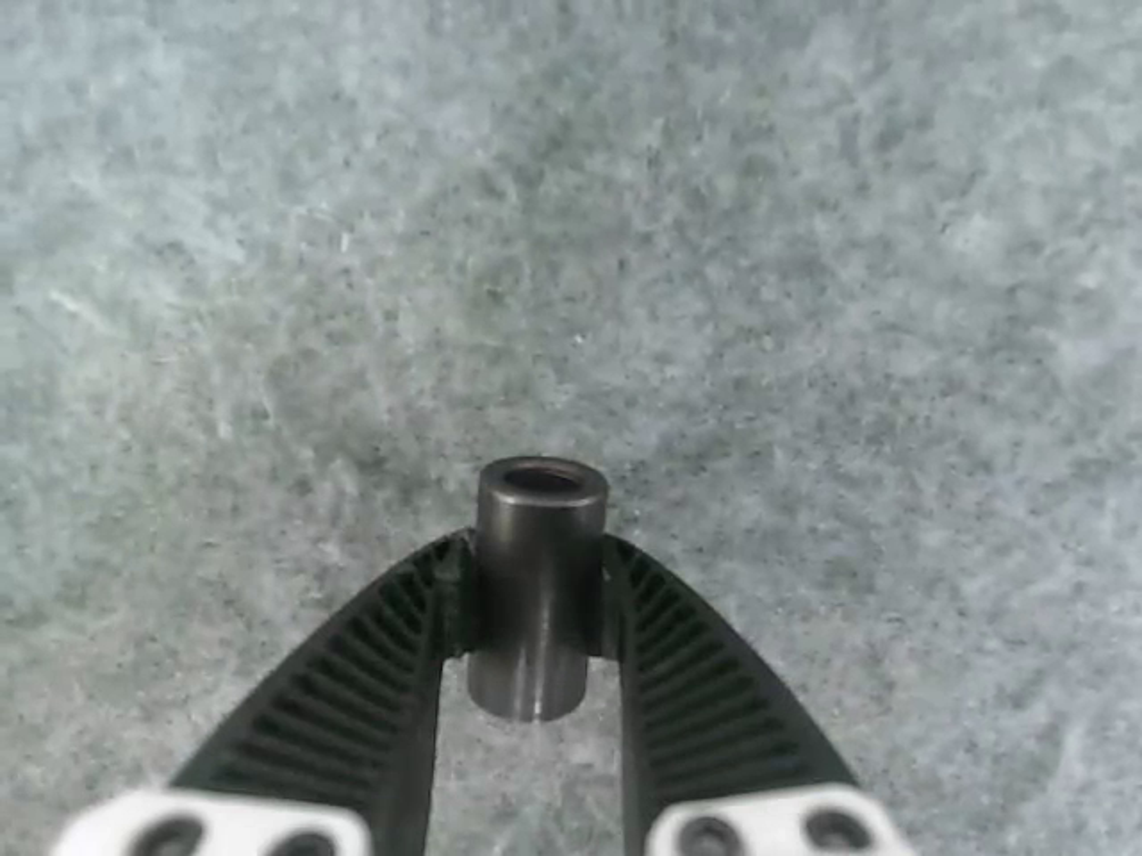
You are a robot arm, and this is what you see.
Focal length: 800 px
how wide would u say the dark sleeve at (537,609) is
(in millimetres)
About 18mm, judging by the image.
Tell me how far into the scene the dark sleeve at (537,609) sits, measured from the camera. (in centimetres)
11.3cm or so.
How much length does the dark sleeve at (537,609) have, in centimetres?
Somewhere around 3.8cm.
